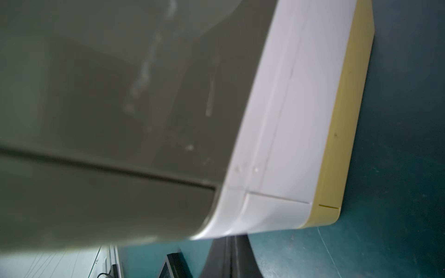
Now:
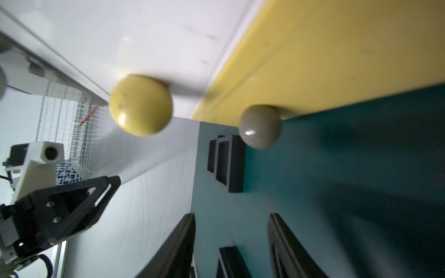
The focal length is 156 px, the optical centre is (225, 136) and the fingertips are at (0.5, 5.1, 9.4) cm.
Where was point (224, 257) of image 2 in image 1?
[169, 261]
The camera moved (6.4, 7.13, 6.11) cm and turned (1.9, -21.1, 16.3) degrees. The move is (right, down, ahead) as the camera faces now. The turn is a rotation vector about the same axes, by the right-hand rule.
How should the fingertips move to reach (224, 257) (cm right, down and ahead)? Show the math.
In image 1: (169, 261)
Lens distortion: small
Corrected for the turn = (169, 261) rotated by (-1.9, 21.1, -16.3) degrees = (265, 270)
Shift in x = 265 − 224 = 41 px
Pixels from centre = 265 − 225 = 40 px
Depth = (focal length × move right − pixels from centre × move ahead) ÷ shift = (156 × 6.4 − 40 × 6.11) ÷ 41 = (998.4 − 244.4) ÷ 41 = 754 ÷ 41 = 18.4 cm
Right of the camera ≈ -0.2 cm
Down from the camera ≈ 13.3 cm
Offset = (right, down, depth) − fingertips = (-0.2, 13.3, 18.4) − (0.5, 5.1, 9.4) = (-0.7, 8.2, 9.0) cm
Between the fingers? no
